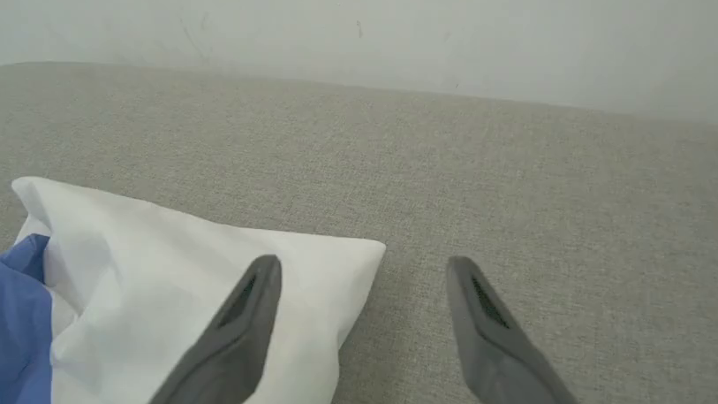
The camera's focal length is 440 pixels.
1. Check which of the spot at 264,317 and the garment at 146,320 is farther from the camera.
The garment at 146,320.
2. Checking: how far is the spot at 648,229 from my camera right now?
25.0 cm.
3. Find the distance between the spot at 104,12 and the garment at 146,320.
64.8 cm.
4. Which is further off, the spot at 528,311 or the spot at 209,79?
The spot at 209,79.
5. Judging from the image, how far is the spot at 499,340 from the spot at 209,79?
42.0 cm.
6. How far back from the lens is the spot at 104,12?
65.2 cm.
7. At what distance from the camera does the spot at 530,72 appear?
49.3 cm.
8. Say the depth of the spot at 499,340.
8.3 cm.
